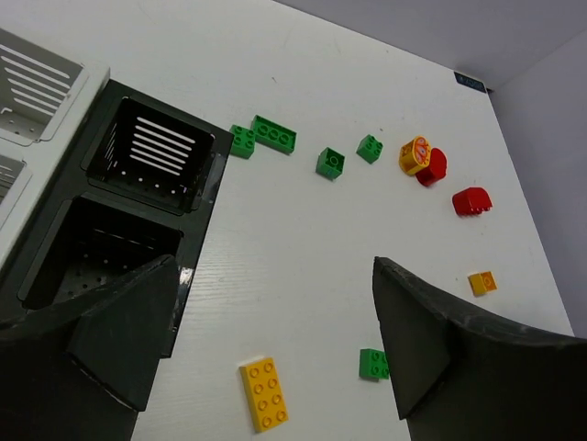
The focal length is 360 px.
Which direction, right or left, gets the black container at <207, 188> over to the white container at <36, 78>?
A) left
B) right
A
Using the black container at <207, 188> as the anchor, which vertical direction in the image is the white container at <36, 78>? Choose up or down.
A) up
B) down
A
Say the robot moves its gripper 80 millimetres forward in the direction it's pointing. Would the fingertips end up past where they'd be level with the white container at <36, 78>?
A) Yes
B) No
B
